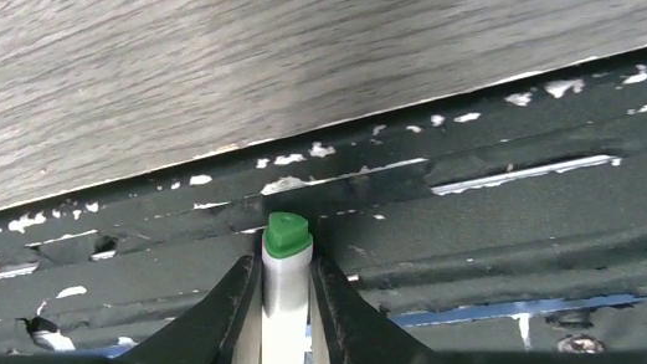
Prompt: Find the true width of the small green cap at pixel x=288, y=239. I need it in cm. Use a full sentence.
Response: The small green cap at pixel x=288, y=239 measures 1.2cm across.

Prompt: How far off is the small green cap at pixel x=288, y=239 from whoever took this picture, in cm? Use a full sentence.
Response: Looking through the camera, the small green cap at pixel x=288, y=239 is about 13.5cm away.

